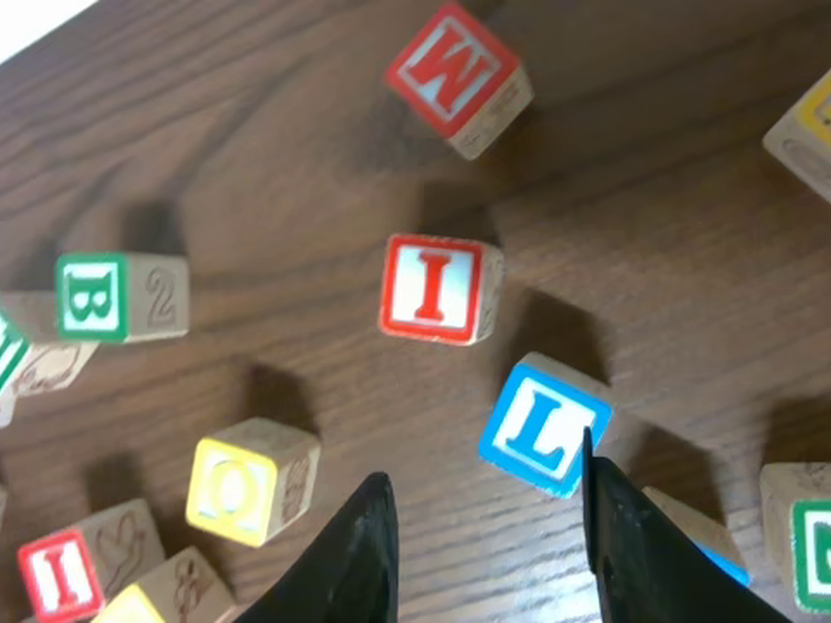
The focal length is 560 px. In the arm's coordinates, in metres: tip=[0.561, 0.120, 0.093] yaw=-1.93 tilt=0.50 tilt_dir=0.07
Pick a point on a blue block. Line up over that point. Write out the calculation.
Blue block: pixel (546, 409)
Spot straight below the gripper: (527, 437)
Offset right in the image ~ 0.005 m
Offset up in the image ~ 0.008 m
Image right, in the arm's axes = (cos(yaw), sin(yaw)) = (cos(-1.93), sin(-1.93)) = (-0.352, -0.936)
Image up, in the arm's axes = (-sin(yaw), cos(yaw)) = (0.936, -0.352)
Move = offset right * image right + offset up * image up = 0.005 * (-0.352, -0.936) + 0.008 * (0.936, -0.352) = (0.006, -0.007) m
New position = tip + move = (0.561, 0.120) + (0.006, -0.007) = (0.567, 0.113) m
Distance to move = sqrt(0.006**2 + (-0.007)**2) = 0.009 m
Already lined up (within 0.02 m)? 0.009 < 0.02, so yes
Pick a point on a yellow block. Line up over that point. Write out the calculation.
Yellow block: pixel (231, 494)
Spot straight below the gripper: (527, 437)
Offset right in the image ~ -0.097 m
Offset up in the image ~ -0.023 m
Image right, in the arm's axes = (cos(yaw), sin(yaw)) = (cos(-1.93), sin(-1.93)) = (-0.352, -0.936)
Image up, in the arm's axes = (-sin(yaw), cos(yaw)) = (0.936, -0.352)
Move = offset right * image right + offset up * image up = -0.097 * (-0.352, -0.936) + (-0.023) * (0.936, -0.352) = (0.013, 0.099) m
New position = tip + move = (0.561, 0.120) + (0.013, 0.099) = (0.574, 0.219) m
Distance to move = sqrt(0.013**2 + 0.099**2) = 0.100 m
Already lined up (within 0.02 m)? 0.100 >= 0.02, so no
